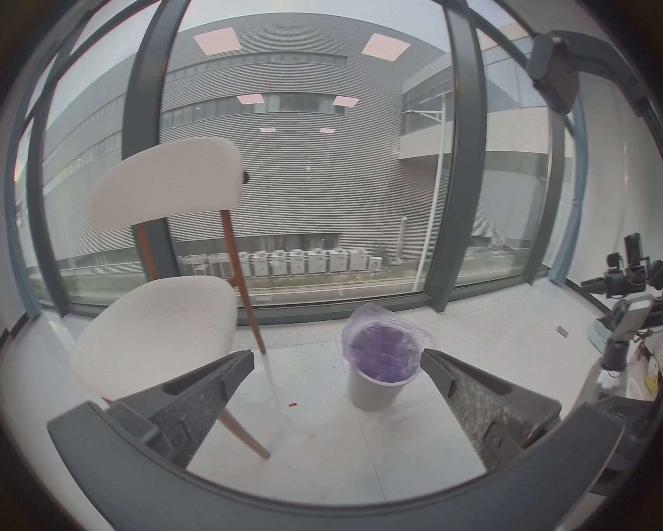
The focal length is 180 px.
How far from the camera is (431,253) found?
961 mm

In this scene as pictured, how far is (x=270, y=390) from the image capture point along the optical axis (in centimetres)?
55.1

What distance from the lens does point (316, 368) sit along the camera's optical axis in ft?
2.148

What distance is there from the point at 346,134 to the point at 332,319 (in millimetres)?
862

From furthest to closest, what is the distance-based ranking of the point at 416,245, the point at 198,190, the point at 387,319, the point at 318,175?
the point at 416,245 > the point at 318,175 > the point at 387,319 > the point at 198,190

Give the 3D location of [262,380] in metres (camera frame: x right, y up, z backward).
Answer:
(-0.258, -0.434, -0.582)

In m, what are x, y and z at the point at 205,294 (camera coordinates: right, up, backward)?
(-0.275, -0.062, -0.343)

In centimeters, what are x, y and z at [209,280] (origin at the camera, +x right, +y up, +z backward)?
(-30.3, -3.7, -39.2)

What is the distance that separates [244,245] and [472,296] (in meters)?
1.511

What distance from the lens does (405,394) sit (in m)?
0.546

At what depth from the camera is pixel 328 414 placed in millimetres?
487

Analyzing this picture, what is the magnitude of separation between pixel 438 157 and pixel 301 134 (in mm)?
666

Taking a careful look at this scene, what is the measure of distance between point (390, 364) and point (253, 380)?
19.73 inches

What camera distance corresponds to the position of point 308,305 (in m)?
0.924

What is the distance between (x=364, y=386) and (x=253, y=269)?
2.170 feet

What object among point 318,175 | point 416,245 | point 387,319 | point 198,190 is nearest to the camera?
point 198,190

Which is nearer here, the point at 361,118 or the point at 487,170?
the point at 361,118

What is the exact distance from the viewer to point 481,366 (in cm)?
60.0

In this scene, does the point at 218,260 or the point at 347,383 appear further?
the point at 218,260

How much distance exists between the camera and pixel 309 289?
0.897 metres

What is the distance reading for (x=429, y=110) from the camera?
0.623 m

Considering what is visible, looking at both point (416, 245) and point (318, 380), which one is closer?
point (318, 380)

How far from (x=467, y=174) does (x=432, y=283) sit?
63.5 cm
